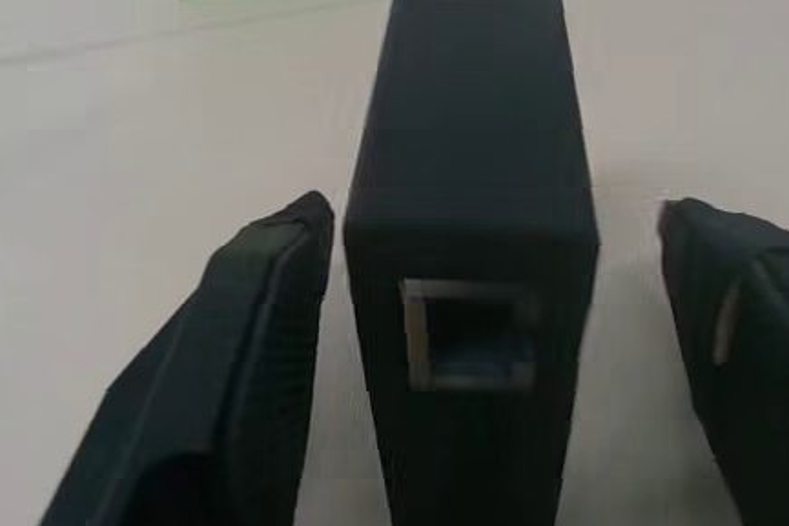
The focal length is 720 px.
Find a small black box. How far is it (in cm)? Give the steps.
Location: (469, 232)
Edge pixels: (347, 255), (596, 255)
Apparent size = 596 - 347 = 249 px
Actual size ~ 2.3 cm
Distance from the camera = focal length * actual size / apparent size = 720 * 2.3 / 249 = 6.7 cm
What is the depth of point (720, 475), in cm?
9.1
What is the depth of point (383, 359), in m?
0.075
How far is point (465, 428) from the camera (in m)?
0.079
